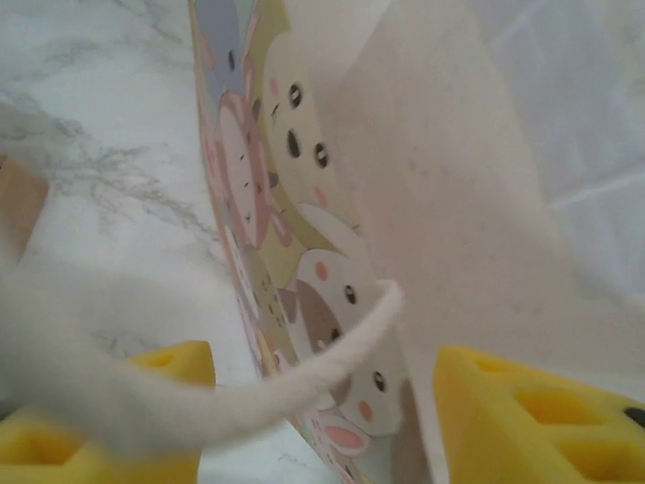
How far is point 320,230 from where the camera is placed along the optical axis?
0.096m

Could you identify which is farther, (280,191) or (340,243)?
(280,191)

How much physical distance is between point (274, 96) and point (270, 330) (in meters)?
0.103

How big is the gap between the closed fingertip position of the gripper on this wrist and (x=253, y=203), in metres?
0.062

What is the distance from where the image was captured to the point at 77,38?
0.340 meters

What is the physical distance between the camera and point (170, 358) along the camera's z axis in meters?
0.081

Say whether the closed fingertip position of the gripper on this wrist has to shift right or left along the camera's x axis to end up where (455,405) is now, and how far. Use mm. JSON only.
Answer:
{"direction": "right", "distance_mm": 27}

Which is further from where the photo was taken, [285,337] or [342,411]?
[285,337]

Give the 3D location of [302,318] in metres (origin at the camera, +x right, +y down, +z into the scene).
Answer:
(-0.006, 0.024, 0.119)

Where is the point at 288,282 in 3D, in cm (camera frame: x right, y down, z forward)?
(-1.0, 1.3, 12.2)

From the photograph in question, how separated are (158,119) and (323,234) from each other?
1.006 feet

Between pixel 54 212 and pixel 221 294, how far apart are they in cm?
14.6

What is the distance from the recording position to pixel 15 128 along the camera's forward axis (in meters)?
0.314

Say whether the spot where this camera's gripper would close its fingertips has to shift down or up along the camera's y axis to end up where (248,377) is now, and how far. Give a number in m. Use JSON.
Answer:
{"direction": "down", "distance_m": 0.084}

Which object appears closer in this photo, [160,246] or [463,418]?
[463,418]

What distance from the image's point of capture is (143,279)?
0.318 m

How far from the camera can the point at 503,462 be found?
61mm

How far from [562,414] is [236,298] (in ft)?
0.950

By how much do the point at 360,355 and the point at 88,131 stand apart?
0.347 metres

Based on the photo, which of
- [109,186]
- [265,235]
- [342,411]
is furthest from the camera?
[109,186]

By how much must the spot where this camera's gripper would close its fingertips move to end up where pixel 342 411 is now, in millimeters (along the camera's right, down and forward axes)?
(5, 18, 13)

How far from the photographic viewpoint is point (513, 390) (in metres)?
0.069

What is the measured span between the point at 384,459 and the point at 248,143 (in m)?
0.098

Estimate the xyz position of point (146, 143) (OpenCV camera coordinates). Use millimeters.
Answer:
(-151, -83, 339)

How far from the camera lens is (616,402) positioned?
65 millimetres

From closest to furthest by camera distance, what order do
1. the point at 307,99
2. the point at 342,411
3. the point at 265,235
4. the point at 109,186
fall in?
1. the point at 307,99
2. the point at 342,411
3. the point at 265,235
4. the point at 109,186

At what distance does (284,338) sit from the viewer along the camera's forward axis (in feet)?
0.482
